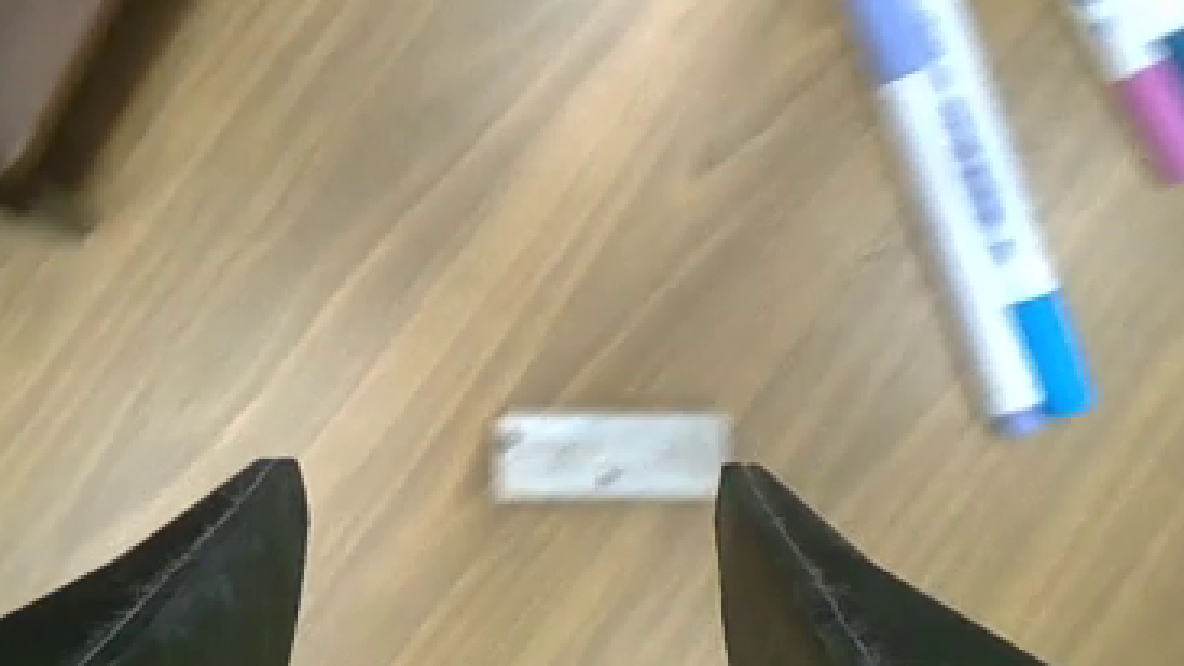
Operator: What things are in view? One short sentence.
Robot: A white rectangular block, some markers, part of a dark brown object and two dark gripper fingers are seen over a wood-grain surface.
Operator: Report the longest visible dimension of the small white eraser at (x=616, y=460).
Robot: 56 millimeters, roughly.
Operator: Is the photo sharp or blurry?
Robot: Somewhat blurry
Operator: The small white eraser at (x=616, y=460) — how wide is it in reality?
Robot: Looks like 21 millimeters.
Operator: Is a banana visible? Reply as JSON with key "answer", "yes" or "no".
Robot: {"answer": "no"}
